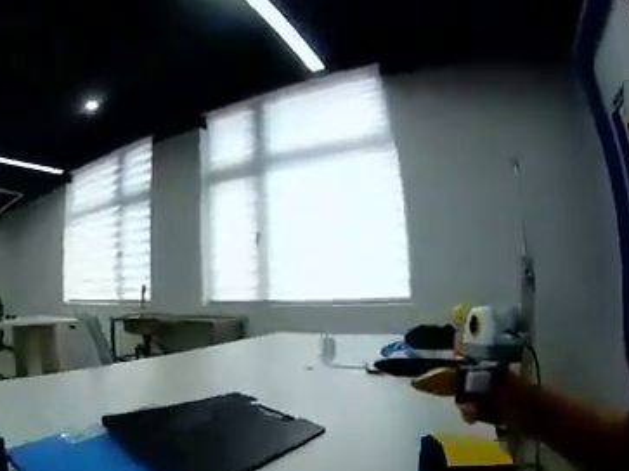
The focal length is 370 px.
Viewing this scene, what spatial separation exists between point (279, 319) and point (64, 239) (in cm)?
344.4

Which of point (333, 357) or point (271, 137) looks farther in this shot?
point (271, 137)

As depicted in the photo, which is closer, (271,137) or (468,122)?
(468,122)

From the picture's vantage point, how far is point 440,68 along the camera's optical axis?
97.97 inches

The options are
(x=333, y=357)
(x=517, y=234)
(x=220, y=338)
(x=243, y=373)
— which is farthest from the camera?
(x=220, y=338)

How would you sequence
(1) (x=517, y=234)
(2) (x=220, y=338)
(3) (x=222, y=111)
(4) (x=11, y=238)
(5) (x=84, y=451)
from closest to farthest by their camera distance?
(5) (x=84, y=451) < (1) (x=517, y=234) < (2) (x=220, y=338) < (3) (x=222, y=111) < (4) (x=11, y=238)

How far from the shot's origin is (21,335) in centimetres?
283.5

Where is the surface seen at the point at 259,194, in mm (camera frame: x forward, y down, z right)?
(2954, -331, -444)

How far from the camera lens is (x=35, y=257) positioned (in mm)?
4485

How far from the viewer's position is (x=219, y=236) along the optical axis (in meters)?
3.069

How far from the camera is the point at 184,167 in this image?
3.298m

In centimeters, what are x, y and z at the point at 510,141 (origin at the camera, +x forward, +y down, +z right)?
(224.2, -66.5, 140.2)

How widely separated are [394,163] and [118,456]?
2.465 meters

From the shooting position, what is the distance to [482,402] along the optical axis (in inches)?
15.08

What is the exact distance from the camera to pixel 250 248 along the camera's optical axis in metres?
2.934

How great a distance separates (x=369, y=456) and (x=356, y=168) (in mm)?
2326

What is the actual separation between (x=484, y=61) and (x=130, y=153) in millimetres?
3664

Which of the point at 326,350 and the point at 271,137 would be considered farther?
the point at 271,137

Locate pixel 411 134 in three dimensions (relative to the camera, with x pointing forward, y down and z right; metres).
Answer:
(2.526, -0.724, 0.726)

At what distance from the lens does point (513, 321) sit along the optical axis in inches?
16.27

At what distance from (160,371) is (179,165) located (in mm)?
2677

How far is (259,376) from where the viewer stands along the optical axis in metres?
1.041

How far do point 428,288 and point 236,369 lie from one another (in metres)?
1.615
